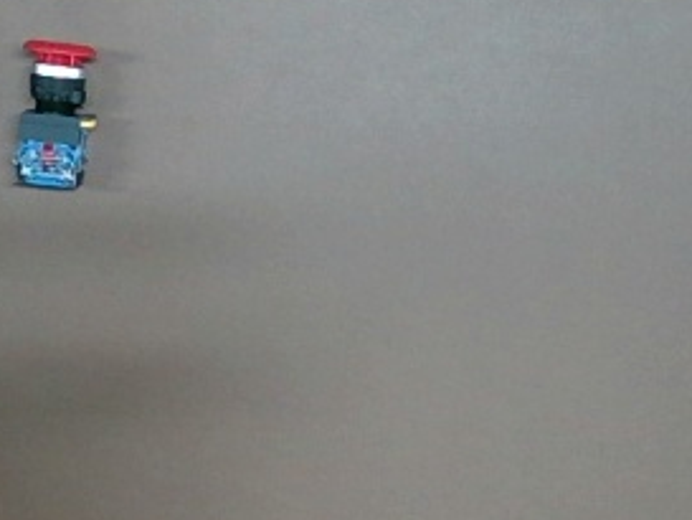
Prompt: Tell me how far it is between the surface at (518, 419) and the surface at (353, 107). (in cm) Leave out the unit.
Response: 20.8

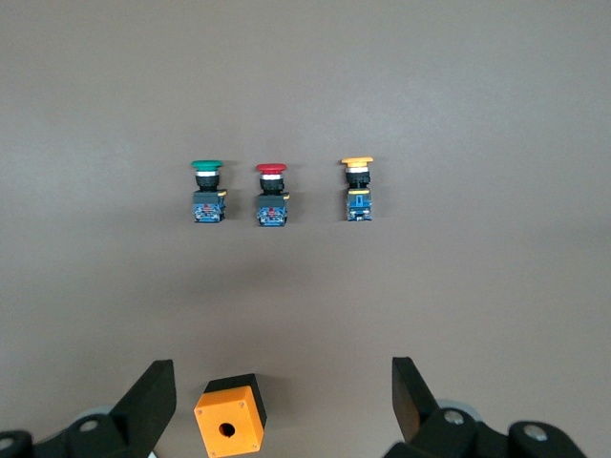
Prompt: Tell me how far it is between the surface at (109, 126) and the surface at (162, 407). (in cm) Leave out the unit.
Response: 44.8

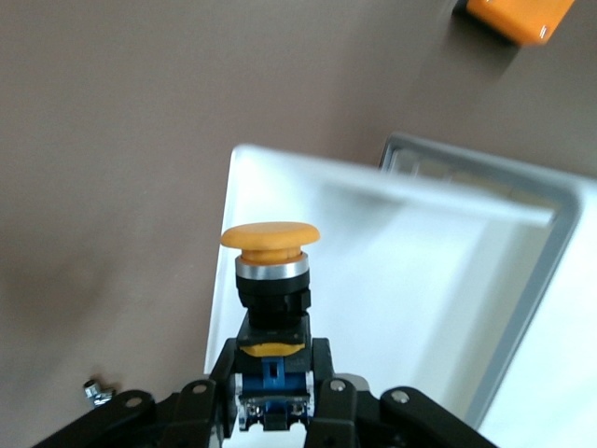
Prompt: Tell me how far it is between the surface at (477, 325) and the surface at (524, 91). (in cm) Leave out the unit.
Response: 31.2

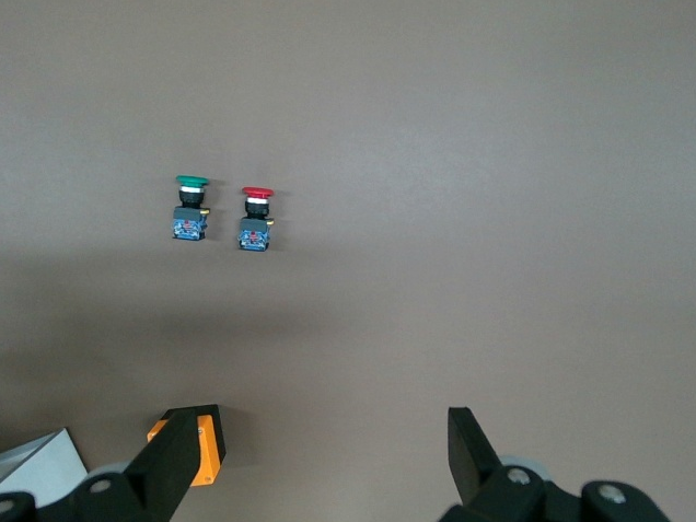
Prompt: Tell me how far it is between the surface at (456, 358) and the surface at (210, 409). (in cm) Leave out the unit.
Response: 34.6

